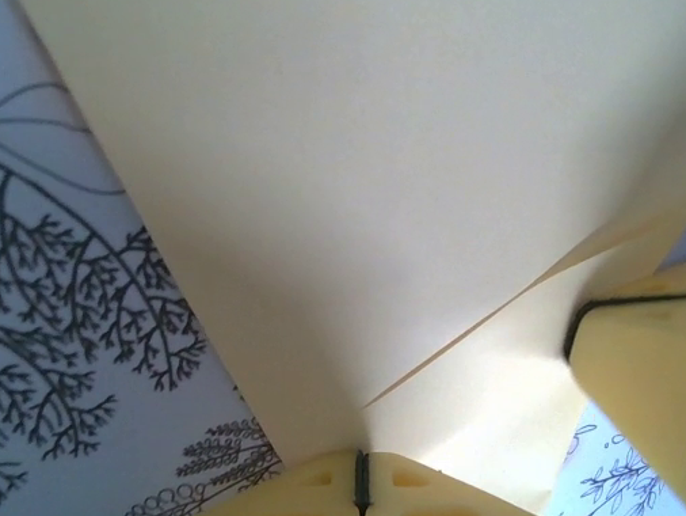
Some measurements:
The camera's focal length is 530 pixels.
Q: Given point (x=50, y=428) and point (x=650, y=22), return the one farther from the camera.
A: Point (x=650, y=22).
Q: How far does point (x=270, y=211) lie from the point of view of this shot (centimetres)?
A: Approx. 7.1 cm.
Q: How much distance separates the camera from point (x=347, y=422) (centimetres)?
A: Approx. 8.8 cm.
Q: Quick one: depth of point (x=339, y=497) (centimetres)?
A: Approx. 7.2 cm.
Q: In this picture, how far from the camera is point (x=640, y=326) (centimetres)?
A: Approx. 9.0 cm.
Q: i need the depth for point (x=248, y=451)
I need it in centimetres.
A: Approx. 8.1 cm.
